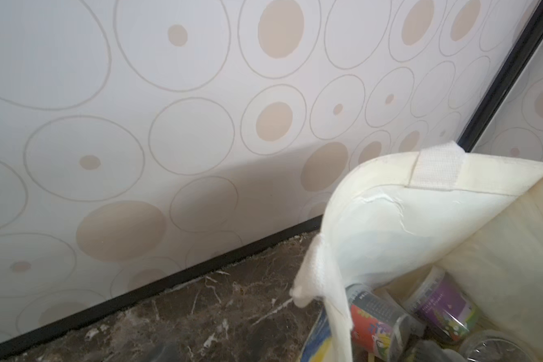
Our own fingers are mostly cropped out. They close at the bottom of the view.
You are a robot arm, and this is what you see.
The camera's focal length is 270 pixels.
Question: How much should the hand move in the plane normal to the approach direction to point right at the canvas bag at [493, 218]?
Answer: Move the gripper 19.4 cm right and 4.8 cm down.

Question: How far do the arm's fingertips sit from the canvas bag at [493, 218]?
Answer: Around 26.2 cm, I'd say.

